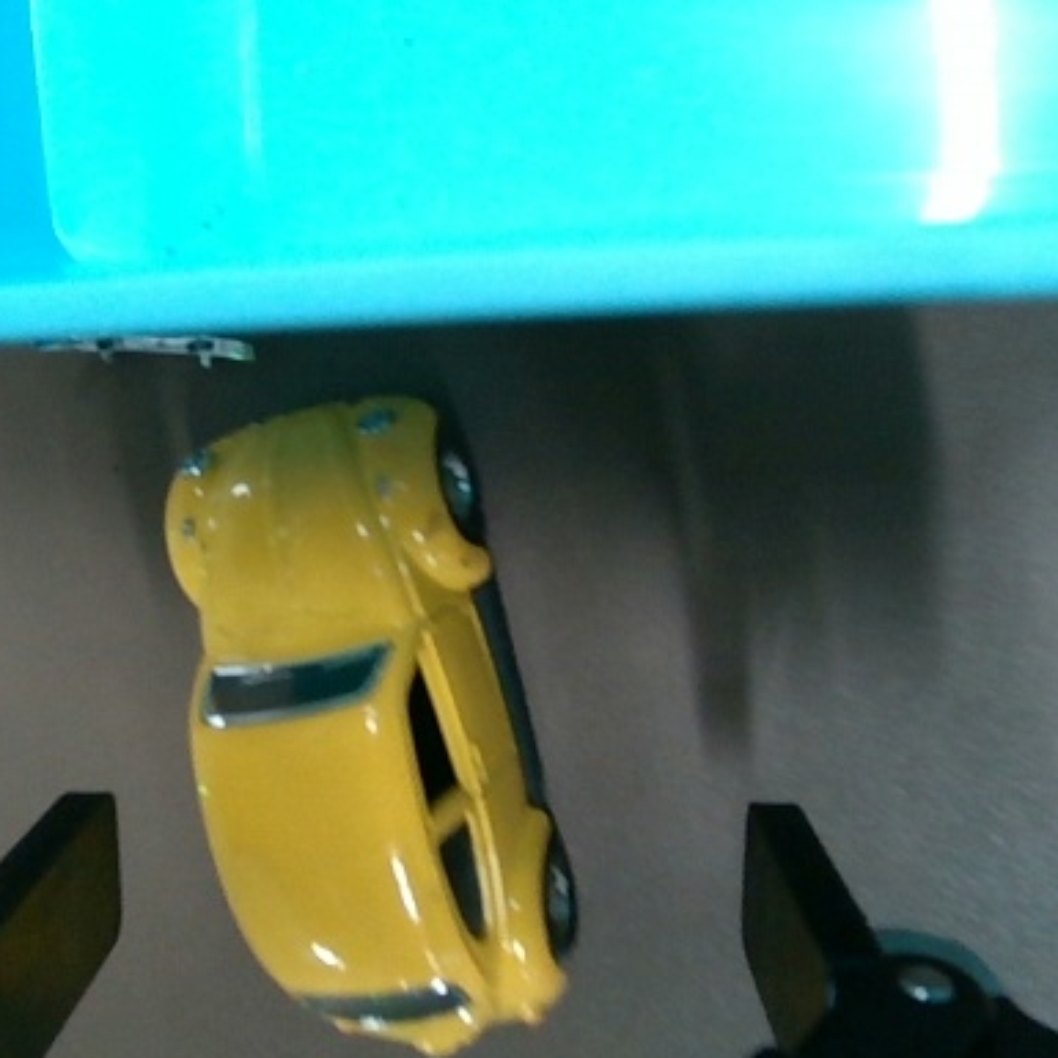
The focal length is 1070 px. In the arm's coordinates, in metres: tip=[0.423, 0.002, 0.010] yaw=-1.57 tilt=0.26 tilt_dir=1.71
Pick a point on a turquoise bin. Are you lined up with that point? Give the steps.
Turquoise bin: at (713, 37)
Spot straight below the gripper: (433, 862)
Error right in the image ≈ 0.040 m
Error up in the image ≈ 0.123 m
Image right, in the arm's axes = (cos(yaw), sin(yaw)) = (cos(-1.57), sin(-1.57)) = (0.001, -1.000)
Image up, in the arm's axes = (-sin(yaw), cos(yaw)) = (1.000, 0.001)
Move = error right × image right + error up × image up = 0.040 × (0.001, -1.000) + 0.123 × (1.000, 0.001) = (0.123, -0.040) m
New position = tip + move = (0.423, 0.002) + (0.123, -0.040) = (0.546, -0.038) m
Length of the move = √(0.123² + (-0.040)²) = 0.129 m
Lined up (within 0.02 m)? 0.129 ≥ 0.02, so no
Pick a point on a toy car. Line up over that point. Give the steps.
Toy car: at (361, 726)
Spot straight below the gripper: (433, 862)
Error right in the image ≈ -0.006 m
Error up in the image ≈ 0.026 m
Image right, in the arm's axes = (cos(yaw), sin(yaw)) = (cos(-1.57), sin(-1.57)) = (0.001, -1.000)
Image up, in the arm's axes = (-sin(yaw), cos(yaw)) = (1.000, 0.001)
Move = error right × image right + error up × image up = -0.006 × (0.001, -1.000) + 0.026 × (1.000, 0.001) = (0.026, 0.006) m
New position = tip + move = (0.423, 0.002) + (0.026, 0.006) = (0.449, 0.008) m
Length of the move = √(0.026² + 0.006²) = 0.027 m
Lined up already (within 0.02 m)? 0.027 ≥ 0.02, so no
